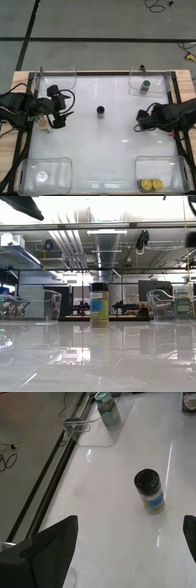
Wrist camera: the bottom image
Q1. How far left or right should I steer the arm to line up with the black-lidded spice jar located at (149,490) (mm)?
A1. My estimate is 48 millimetres right.

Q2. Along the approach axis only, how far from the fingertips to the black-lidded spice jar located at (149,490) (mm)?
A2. Approximately 188 millimetres.

